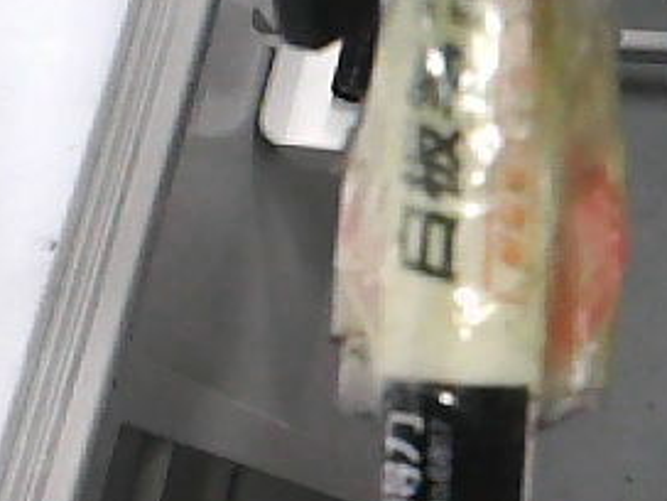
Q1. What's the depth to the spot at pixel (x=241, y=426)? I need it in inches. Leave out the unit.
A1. 16.9

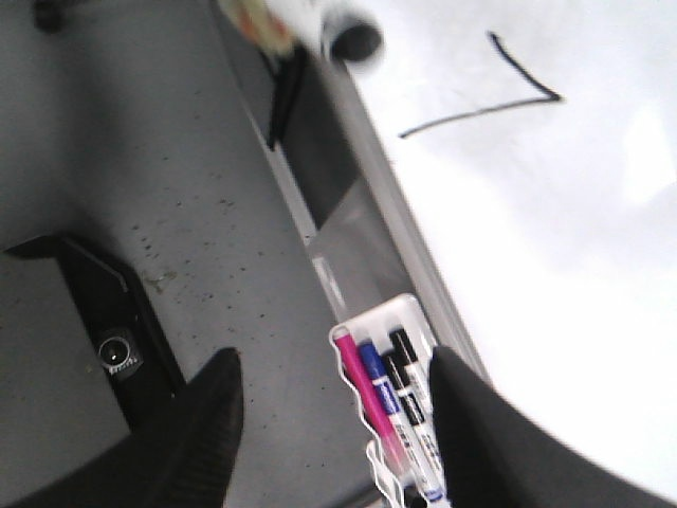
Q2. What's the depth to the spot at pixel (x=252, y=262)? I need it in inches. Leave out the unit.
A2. 43.3

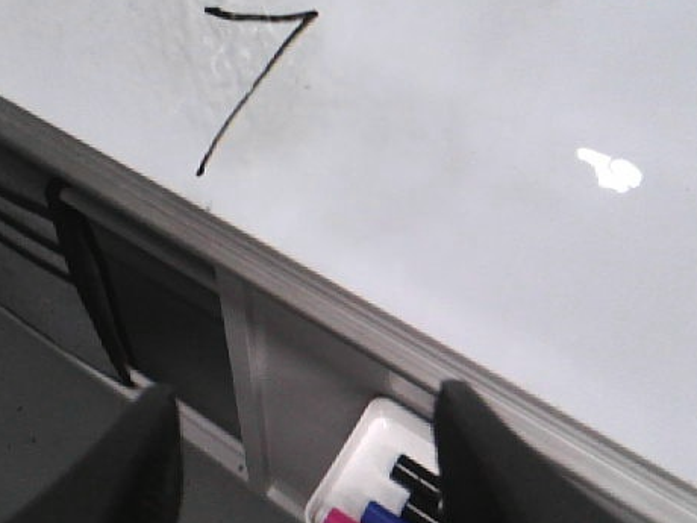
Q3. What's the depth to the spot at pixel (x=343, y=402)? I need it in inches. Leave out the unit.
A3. 18.7

